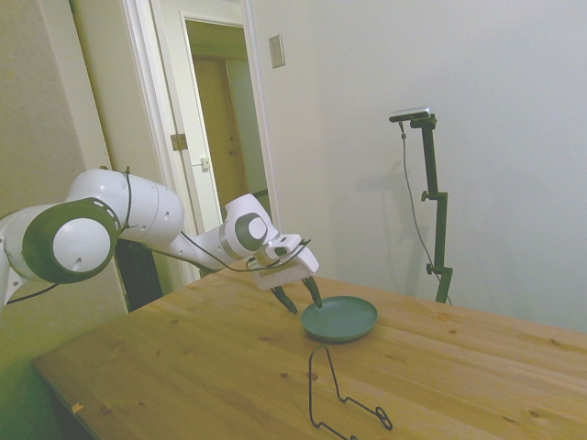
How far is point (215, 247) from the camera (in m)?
0.81
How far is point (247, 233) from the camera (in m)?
0.79
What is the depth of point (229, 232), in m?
0.79
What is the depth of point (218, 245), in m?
0.80
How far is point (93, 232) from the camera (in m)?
0.46
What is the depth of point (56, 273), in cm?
43.2
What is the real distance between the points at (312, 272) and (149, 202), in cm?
43.2
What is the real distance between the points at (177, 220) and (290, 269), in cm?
35.2
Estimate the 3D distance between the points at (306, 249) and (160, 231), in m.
0.38
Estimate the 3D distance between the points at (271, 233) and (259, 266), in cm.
11.1
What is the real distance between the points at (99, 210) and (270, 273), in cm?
52.2
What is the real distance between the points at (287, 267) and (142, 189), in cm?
42.9
